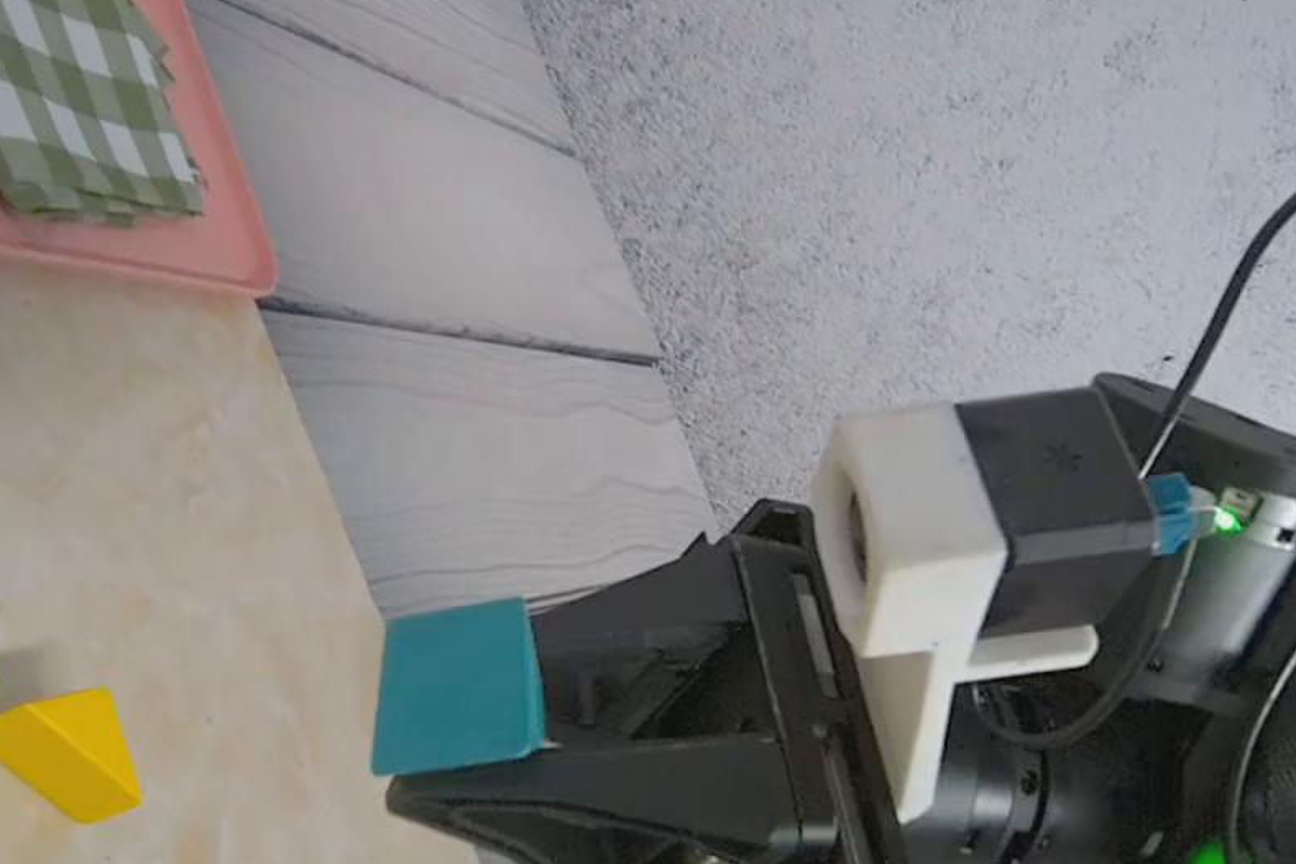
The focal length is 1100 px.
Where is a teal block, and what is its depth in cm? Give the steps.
Position in the image: (459, 677)
Edges: (380, 699), (539, 675)
Size in the image = √((539 − 380)² + (699 − 675)²) = 161 px
Real size ≈ 3.1 cm
Depth = focal length × real size / size in the image = 1100 × 3.1 / 161 = 21.2 cm
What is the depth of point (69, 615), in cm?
43.7
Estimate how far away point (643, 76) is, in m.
0.71
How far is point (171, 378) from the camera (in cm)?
55.8
